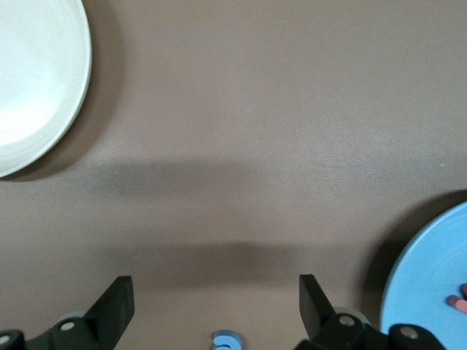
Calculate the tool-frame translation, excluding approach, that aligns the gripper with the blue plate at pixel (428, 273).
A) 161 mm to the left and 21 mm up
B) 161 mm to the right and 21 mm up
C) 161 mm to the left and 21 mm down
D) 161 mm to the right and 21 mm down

D)

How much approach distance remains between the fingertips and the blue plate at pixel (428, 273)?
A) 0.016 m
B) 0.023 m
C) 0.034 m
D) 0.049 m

D)

